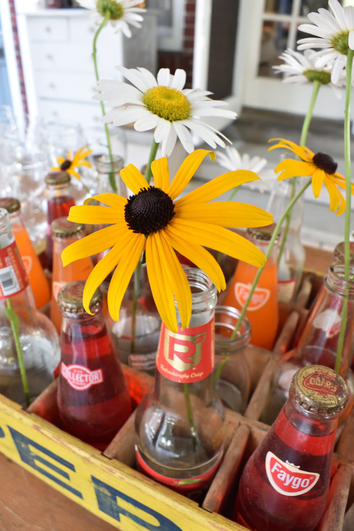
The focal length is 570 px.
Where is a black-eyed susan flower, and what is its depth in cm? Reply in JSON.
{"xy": [165, 233], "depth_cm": 29.8}
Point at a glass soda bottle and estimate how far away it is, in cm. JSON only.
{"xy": [183, 401], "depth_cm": 36.4}
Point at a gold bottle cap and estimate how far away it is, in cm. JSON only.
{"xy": [319, 390], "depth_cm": 31.3}
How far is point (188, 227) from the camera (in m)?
0.297
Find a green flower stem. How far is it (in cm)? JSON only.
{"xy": [301, 143], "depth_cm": 42.5}
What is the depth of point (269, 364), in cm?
45.6
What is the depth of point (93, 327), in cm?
38.8
